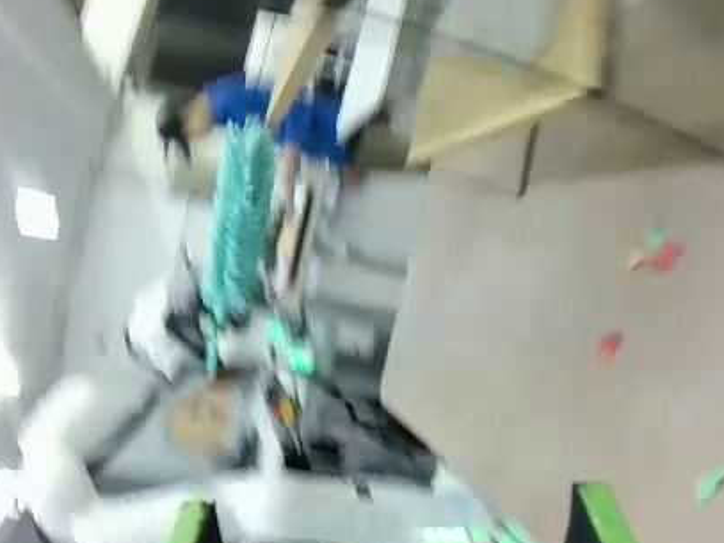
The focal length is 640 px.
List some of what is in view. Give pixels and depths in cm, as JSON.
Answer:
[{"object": "shelf", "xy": [502, 84], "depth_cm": 54.3}]

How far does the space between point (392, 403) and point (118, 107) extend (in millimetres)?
4752

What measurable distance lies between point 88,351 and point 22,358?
1.063m

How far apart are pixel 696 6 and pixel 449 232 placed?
57.9 cm

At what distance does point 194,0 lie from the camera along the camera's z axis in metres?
5.061

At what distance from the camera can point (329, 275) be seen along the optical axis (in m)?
3.085

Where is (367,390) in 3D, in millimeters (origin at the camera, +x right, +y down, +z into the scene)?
(24, 521, 2775)

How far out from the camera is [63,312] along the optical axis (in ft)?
16.643

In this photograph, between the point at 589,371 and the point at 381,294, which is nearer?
the point at 589,371

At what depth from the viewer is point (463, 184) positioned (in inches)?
39.94

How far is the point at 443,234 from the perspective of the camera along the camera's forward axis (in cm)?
105.7

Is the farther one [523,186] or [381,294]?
[381,294]

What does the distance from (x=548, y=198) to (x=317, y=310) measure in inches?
81.01

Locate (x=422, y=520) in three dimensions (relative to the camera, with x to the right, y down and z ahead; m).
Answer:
(0.098, 0.400, 0.975)

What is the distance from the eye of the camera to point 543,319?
2.299ft

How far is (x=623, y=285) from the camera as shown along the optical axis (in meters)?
0.570

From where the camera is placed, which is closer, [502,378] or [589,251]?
[589,251]

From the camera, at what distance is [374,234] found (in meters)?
4.081
